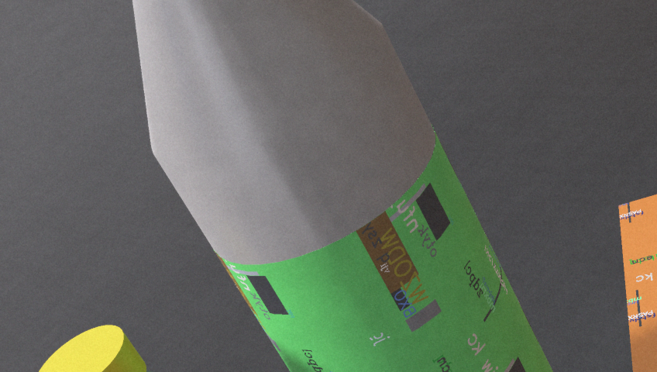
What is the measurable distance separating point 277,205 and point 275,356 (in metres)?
0.269

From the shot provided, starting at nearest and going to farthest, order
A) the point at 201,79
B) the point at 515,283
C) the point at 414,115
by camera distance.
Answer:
1. the point at 201,79
2. the point at 414,115
3. the point at 515,283

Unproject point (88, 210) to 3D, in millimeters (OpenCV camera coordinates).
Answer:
(-178, 18, 837)

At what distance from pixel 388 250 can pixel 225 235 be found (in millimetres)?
46

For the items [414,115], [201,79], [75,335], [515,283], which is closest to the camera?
[201,79]

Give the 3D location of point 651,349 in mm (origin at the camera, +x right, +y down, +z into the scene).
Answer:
(120, 61, 418)

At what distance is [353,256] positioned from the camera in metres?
0.311

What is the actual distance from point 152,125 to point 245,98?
3.7 cm

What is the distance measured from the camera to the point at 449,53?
76.9cm

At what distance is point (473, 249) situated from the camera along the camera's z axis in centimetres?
33.6

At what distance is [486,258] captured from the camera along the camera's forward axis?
343mm

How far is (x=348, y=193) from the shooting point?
0.997 feet

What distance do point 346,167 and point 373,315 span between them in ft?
0.152

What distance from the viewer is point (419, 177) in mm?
317

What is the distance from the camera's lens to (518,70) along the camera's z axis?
700 millimetres

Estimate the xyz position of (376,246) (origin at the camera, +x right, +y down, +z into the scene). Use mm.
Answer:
(13, 17, 312)

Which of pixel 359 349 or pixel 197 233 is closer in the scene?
pixel 359 349

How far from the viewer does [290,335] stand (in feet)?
1.091

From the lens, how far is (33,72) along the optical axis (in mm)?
1257

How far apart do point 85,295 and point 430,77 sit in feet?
0.873

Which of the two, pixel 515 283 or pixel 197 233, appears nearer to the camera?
pixel 515 283

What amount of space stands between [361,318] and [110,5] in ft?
3.618

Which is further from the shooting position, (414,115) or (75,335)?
(75,335)
